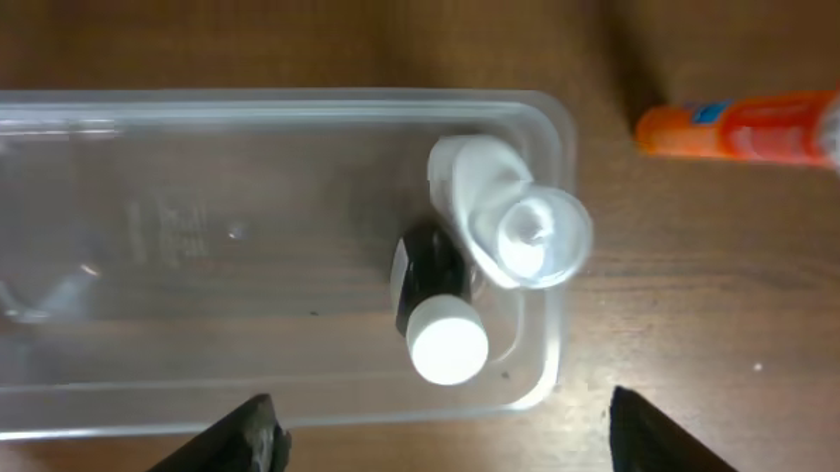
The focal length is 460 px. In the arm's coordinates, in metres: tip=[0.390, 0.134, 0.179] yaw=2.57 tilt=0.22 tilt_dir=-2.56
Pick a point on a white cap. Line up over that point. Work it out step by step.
White cap: pixel (447, 333)
Going straight down, the gripper lands at: (401, 251)
Gap right in the picture ≈ 0.015 m
Gap up in the picture ≈ -0.016 m
Picture right, in the arm's axes = (cos(yaw), sin(yaw)) = (cos(2.57), sin(2.57)) = (-0.841, 0.541)
Picture up, in the arm's axes = (-sin(yaw), cos(yaw)) = (-0.541, -0.841)
Move = gap right · picture right + gap up · picture up = 0.015 · (-0.841, 0.541) + (-0.016) · (-0.541, -0.841) = (-0.004, 0.022) m
Target = tip + move = (0.390, 0.134) + (-0.004, 0.022) = (0.386, 0.156) m
Distance to move = √((-0.004)² + 0.022²) = 0.022 m
Lined up to begin with (within 0.02 m)? 0.022 ≥ 0.02, so no
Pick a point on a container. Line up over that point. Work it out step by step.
Container: pixel (196, 217)
Going straight down, the gripper lands at: (401, 251)
Gap right in the picture ≈ -0.118 m
Gap up in the picture ≈ 0.013 m
Picture right, in the arm's axes = (cos(yaw), sin(yaw)) = (cos(2.57), sin(2.57)) = (-0.841, 0.541)
Picture up, in the arm's axes = (-sin(yaw), cos(yaw)) = (-0.541, -0.841)
Move = gap right · picture right + gap up · picture up = -0.118 · (-0.841, 0.541) + 0.013 · (-0.541, -0.841) = (0.092, -0.075) m
Target = tip + move = (0.390, 0.134) + (0.092, -0.075) = (0.482, 0.059) m
Distance to move = √(0.092² + (-0.075)²) = 0.119 m
Lined up to begin with (within 0.02 m)? 0.119 ≥ 0.02, so no
